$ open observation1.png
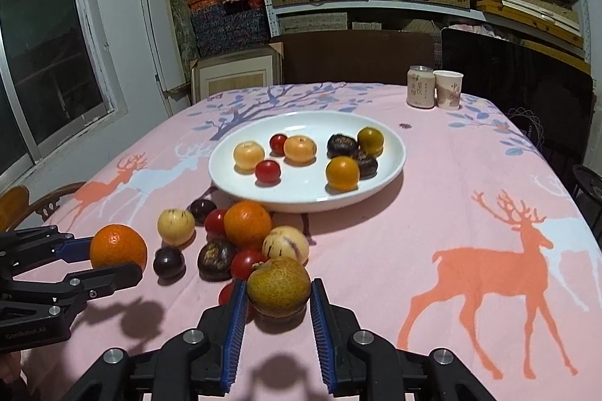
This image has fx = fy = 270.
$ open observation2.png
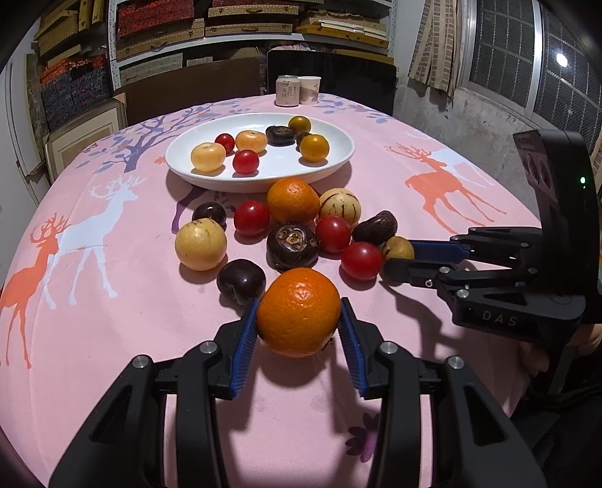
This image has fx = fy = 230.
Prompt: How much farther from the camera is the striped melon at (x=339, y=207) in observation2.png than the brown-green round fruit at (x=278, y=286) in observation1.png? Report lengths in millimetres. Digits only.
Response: 83

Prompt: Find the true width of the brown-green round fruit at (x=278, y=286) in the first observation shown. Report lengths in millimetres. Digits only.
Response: 29

